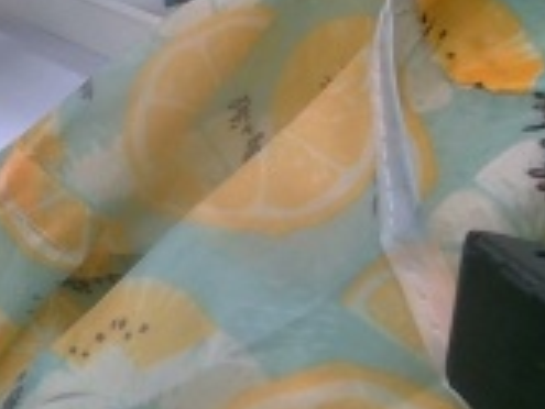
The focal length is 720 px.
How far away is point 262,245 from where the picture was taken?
12.6cm

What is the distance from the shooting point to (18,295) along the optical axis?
0.531 ft

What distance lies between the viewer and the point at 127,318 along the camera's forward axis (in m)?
0.119

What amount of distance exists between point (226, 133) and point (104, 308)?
0.070 metres

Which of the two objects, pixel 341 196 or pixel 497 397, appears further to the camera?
pixel 341 196

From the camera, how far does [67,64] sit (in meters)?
0.343

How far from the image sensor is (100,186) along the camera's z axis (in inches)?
6.72

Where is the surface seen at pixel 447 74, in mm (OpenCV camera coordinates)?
(33, -26, 151)

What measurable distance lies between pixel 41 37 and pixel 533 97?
28.6 cm

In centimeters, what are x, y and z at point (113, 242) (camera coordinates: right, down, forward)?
(-3.9, 0.9, 17.3)

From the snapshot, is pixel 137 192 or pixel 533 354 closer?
pixel 533 354

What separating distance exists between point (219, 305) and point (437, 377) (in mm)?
38

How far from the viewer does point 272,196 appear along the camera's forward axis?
13.0 cm

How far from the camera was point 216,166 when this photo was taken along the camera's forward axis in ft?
0.592

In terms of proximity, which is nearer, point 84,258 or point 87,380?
point 87,380

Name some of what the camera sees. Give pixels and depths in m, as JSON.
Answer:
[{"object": "cloth", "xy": [295, 328], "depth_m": 0.119}]

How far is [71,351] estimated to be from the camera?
11.9 cm

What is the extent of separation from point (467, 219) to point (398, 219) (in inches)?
0.53
